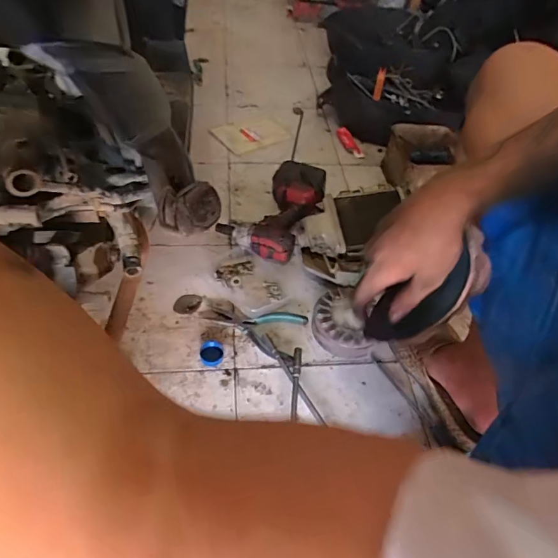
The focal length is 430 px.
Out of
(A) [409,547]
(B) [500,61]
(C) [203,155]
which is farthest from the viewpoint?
(C) [203,155]

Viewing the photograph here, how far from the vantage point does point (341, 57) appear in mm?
1318

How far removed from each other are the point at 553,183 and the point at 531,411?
0.20 metres

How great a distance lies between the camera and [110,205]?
486 mm

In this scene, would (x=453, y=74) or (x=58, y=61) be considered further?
(x=453, y=74)

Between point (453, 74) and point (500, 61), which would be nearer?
point (500, 61)

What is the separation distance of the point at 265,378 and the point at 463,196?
1.503ft

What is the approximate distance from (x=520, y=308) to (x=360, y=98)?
3.351ft

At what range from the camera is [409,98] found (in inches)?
50.53

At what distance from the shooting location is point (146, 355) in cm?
72.5

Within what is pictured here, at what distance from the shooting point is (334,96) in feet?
4.24

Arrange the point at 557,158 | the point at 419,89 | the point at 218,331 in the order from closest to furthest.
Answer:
the point at 557,158 → the point at 218,331 → the point at 419,89

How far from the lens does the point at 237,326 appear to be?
2.536ft

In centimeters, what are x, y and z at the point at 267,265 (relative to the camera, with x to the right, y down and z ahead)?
(-2.4, -2.9, 88.9)

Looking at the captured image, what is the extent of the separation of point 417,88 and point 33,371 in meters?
1.50

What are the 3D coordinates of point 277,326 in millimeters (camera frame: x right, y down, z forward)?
(-3, 87, 784)

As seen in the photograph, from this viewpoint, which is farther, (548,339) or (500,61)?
(500,61)

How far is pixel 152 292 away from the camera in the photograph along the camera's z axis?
2.694ft

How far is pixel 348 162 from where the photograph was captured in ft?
3.91

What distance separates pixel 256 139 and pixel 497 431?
1.06 metres

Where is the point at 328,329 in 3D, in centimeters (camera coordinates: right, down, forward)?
(8.6, 8.7, 73.9)

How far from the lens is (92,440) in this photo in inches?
3.46

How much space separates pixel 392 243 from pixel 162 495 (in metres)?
0.35
